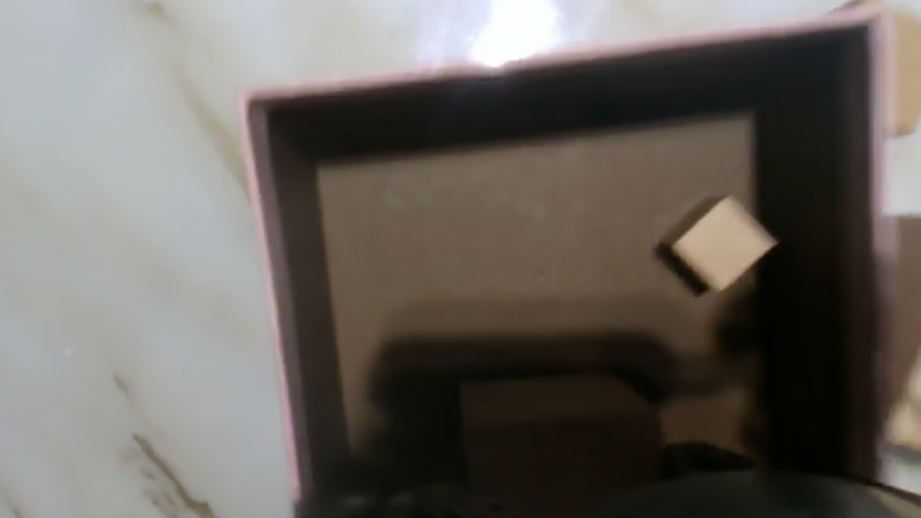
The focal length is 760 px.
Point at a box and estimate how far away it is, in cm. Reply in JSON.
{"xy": [474, 191], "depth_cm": 24.9}
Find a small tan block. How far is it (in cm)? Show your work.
Position in the image: (729, 242)
Opposite edges: (694, 273), (752, 216)
Span in the image = √((752 − 694)² + (273 − 216)²) = 81 px
Real span ≈ 2.3 cm
Distance from the camera = focal length × real span ÷ span in the image = 760 × 2.3 ÷ 81 = 21.6 cm
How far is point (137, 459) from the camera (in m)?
0.268
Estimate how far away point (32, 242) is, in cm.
25.7
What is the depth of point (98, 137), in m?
0.251
